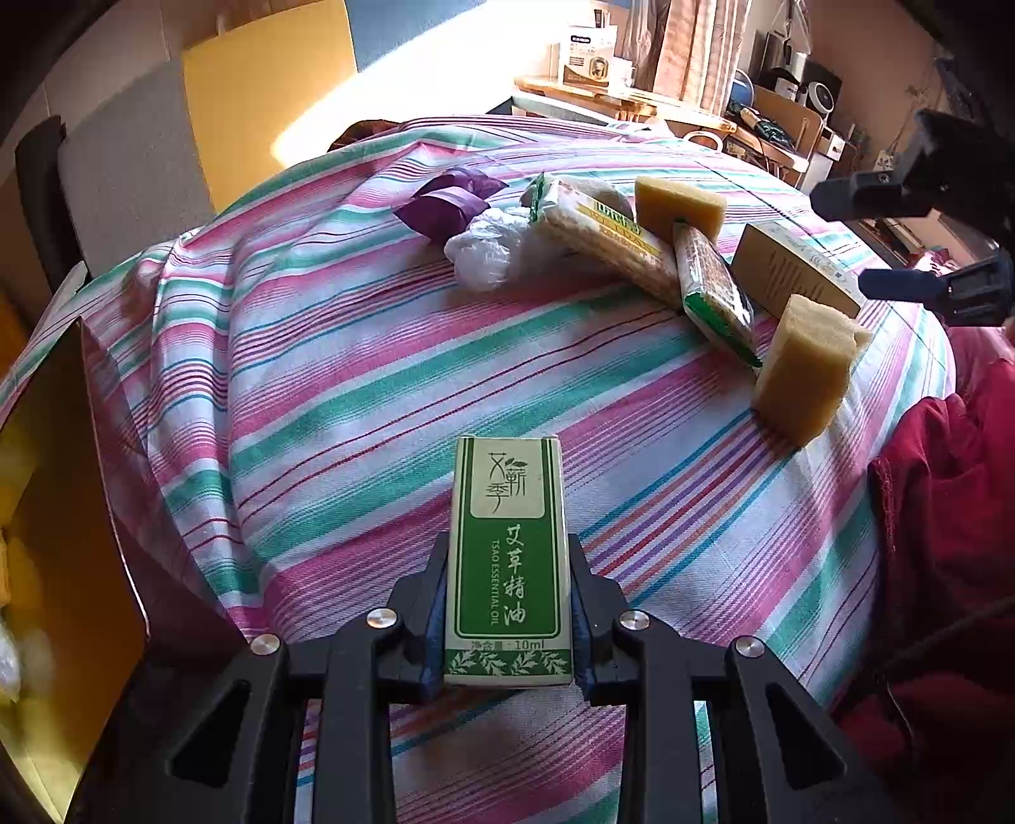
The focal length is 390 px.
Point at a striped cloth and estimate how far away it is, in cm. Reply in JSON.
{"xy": [304, 359], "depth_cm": 16.8}
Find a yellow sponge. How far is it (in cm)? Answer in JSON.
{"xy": [660, 201], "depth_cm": 20.2}
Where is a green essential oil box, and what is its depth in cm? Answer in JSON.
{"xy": [509, 570], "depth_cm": 9.3}
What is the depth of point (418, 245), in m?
0.227
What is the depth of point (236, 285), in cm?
21.0
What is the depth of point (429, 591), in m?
0.086
